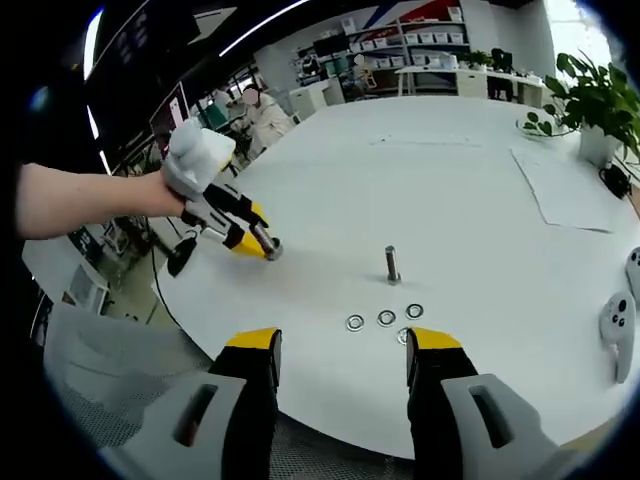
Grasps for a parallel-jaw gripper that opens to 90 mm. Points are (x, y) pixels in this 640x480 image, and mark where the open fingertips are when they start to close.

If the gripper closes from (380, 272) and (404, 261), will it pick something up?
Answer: Yes

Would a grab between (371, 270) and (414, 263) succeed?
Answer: Yes

